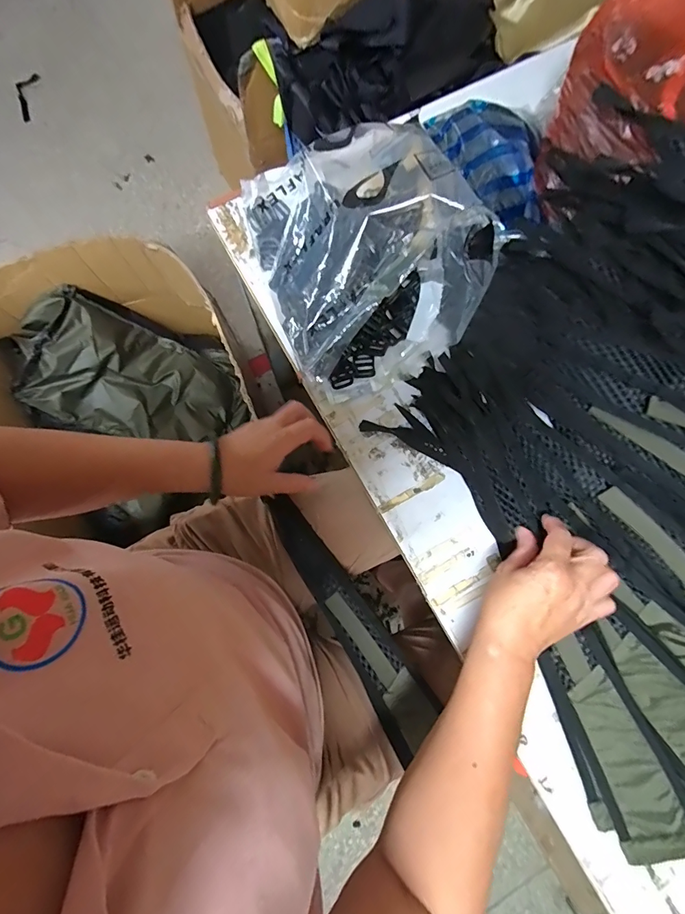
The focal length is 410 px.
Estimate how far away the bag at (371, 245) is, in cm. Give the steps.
Opposite edges: (327, 137), (436, 356)
True span: about 27.7 cm
Span in the image = sqrt((436 - 327)^2 + (356 - 137)^2) = 245 px
Depth = focal length * true span / span in the image = 410 * 27.7 / 245 = 46.4 cm
